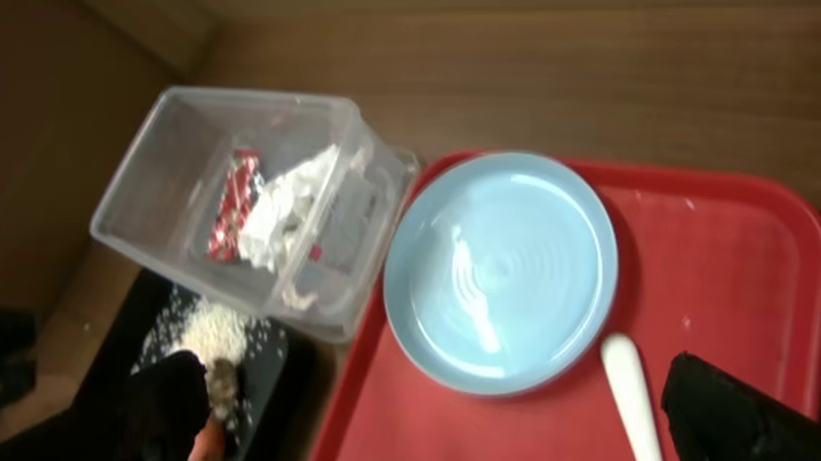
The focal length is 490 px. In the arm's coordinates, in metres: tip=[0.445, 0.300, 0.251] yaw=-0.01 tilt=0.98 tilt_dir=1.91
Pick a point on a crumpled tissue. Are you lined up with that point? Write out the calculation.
Crumpled tissue: at (294, 204)
Where the gripper would land if it went straight down: (620, 422)
Offset right in the image: about -0.267 m
Offset up in the image: about 0.193 m
Image right, in the arm's axes = (cos(yaw), sin(yaw)) = (cos(-0.01), sin(-0.01)) = (1.000, -0.010)
Image up, in the arm's axes = (-sin(yaw), cos(yaw)) = (0.010, 1.000)
Move = offset right * image right + offset up * image up = -0.267 * (1.000, -0.010) + 0.193 * (0.010, 1.000) = (-0.265, 0.196) m
Goal = tip + move = (0.445, 0.300) + (-0.265, 0.196) = (0.180, 0.496) m
Distance to move = sqrt((-0.265)^2 + 0.196^2) = 0.330 m
Lined up (within 0.02 m)? 0.330 >= 0.02, so no
